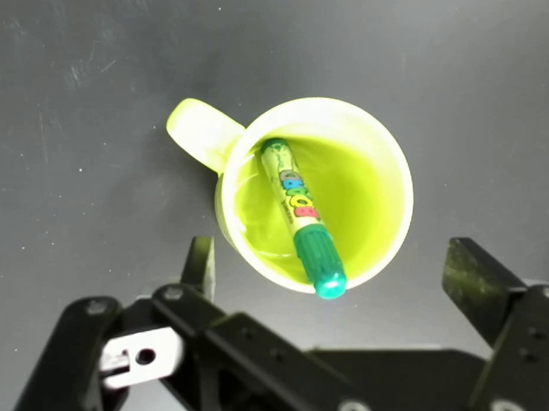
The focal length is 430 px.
Planning a pinch grasp on the green-capped marker: how wide is it? (in centimeters)
1.6 cm
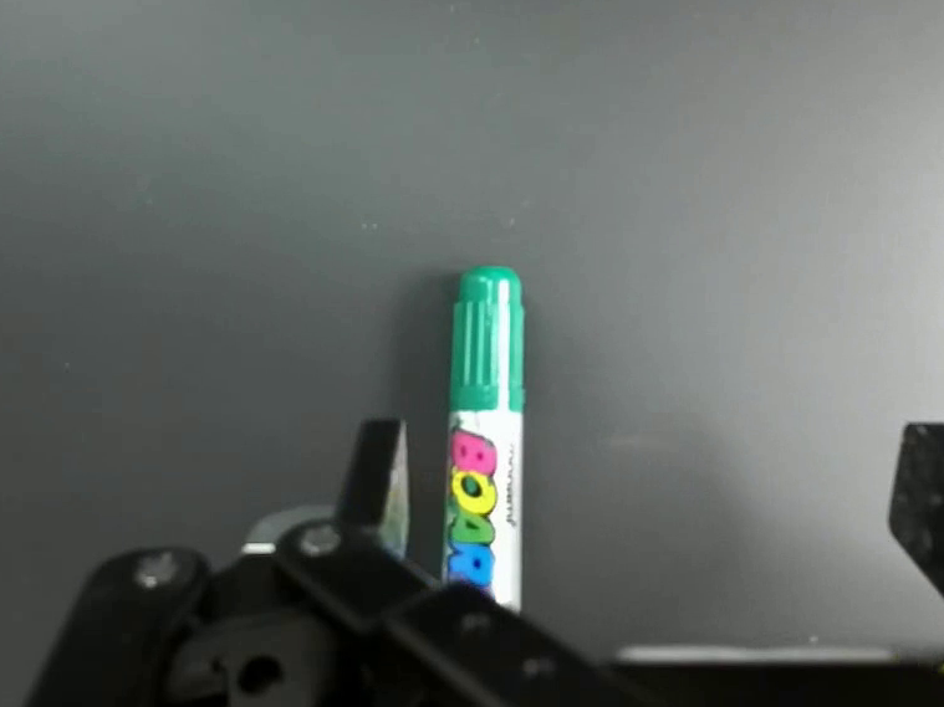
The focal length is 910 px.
Planning a pinch grasp on the ribbed green cap: how wide is it? (in centimeters)
1.6 cm
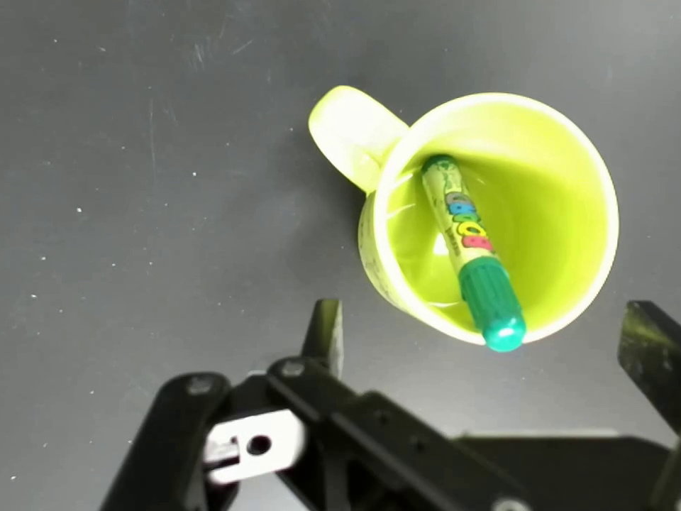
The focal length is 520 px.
Planning a pinch grasp on the green cap: how wide is it? (in centimeters)
1.6 cm
